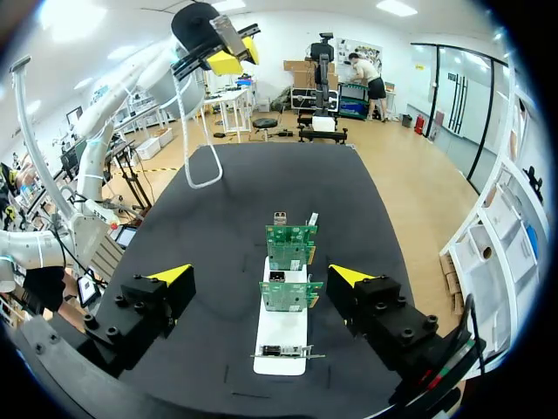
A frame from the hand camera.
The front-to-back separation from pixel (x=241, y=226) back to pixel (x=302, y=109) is 250 cm.
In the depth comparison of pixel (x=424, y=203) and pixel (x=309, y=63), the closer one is pixel (x=424, y=203).
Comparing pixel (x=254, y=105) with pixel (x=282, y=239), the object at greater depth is pixel (x=254, y=105).
